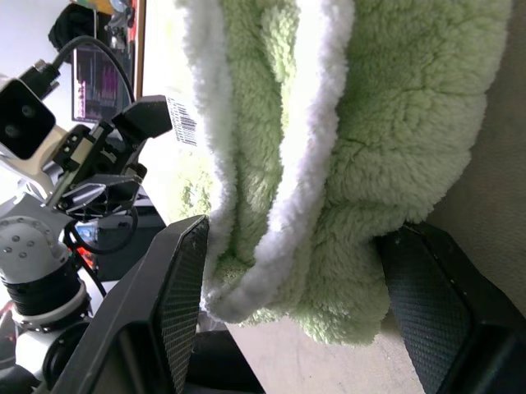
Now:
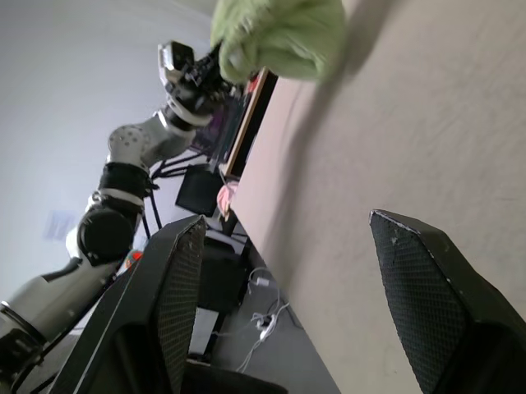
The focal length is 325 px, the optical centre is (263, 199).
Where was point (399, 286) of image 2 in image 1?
on the gripper
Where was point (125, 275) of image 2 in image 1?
on the gripper
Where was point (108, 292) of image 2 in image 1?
on the gripper
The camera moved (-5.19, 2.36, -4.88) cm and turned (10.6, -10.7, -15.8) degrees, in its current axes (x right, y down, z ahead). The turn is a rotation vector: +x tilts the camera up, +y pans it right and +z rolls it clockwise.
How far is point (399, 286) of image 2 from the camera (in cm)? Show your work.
Match in image 1: it moves with the camera, so can't triangulate
Depth by eye ≈ 8.6 cm
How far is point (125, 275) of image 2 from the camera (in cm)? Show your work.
Match in image 1: it moves with the camera, so can't triangulate
Depth by eye ≈ 7.0 cm
